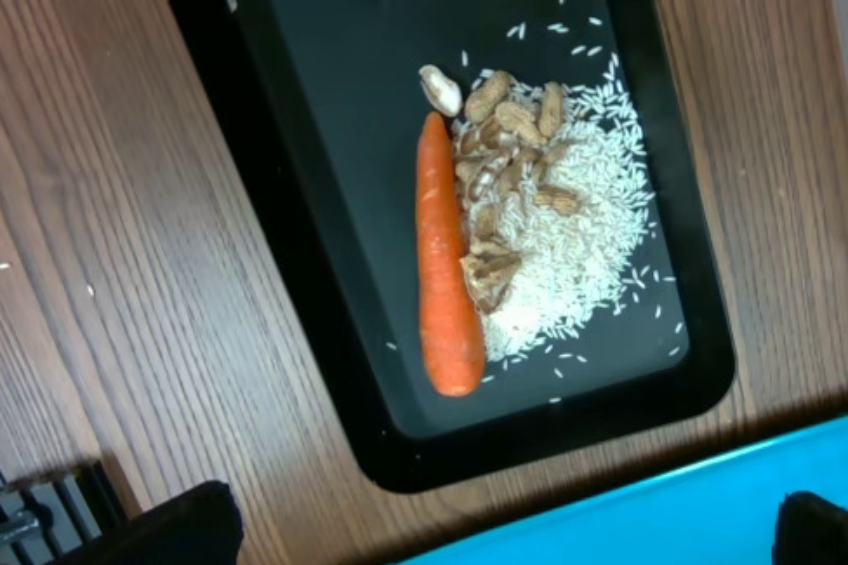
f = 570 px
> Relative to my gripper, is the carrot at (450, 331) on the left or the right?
left
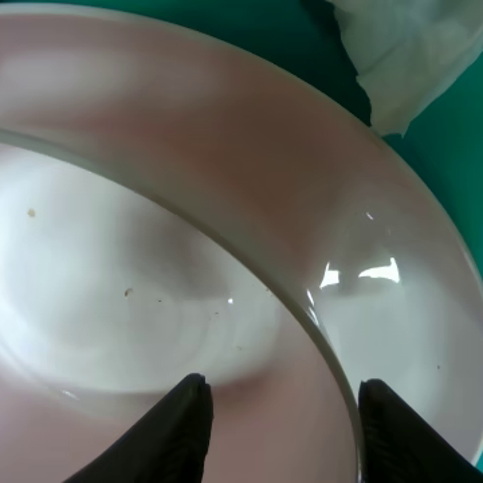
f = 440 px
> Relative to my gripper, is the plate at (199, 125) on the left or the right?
left
